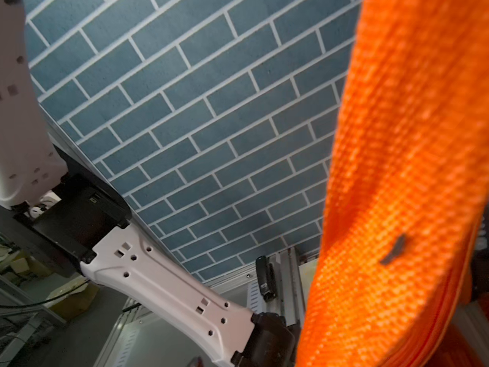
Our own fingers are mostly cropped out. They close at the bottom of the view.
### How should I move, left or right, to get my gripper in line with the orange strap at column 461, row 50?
That's right.

